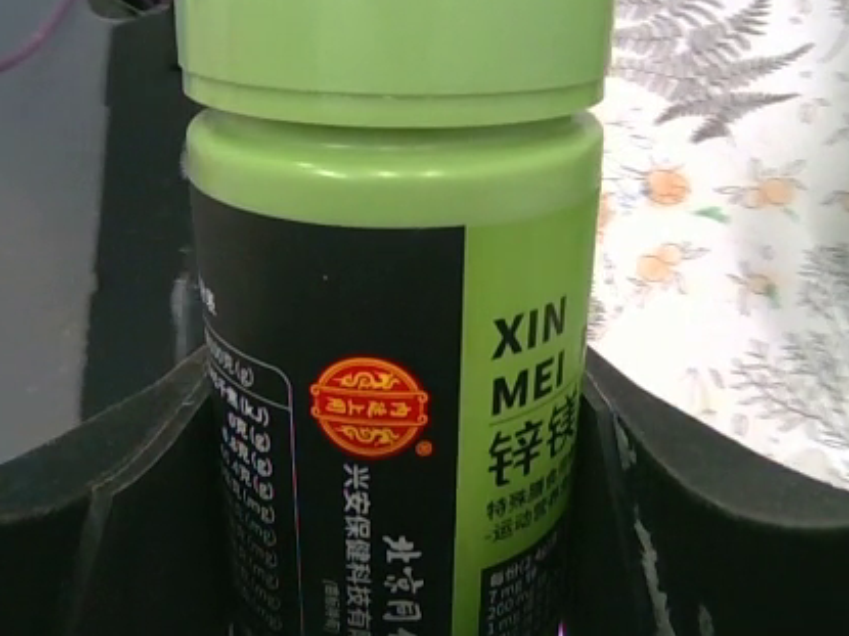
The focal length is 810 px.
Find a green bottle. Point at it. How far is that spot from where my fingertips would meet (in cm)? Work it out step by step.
Where the fingertips would meet: pixel (400, 339), depth ≈ 14.9 cm
Green bottle: pixel (387, 412), depth ≈ 8.4 cm
Forward = object depth − fingertip depth = 8.4 − 14.9 = -6.5 cm
Right of the fingertips ≈ -0.1 cm
Down from the fingertips ≈ -0.1 cm
Distance = √(forward² + right² + down²) = √((-6.5)² + (-0.1)² + (-0.1)²) = 6.5 cm
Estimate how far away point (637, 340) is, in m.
0.32
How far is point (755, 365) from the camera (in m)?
0.30
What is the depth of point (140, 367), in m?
0.38
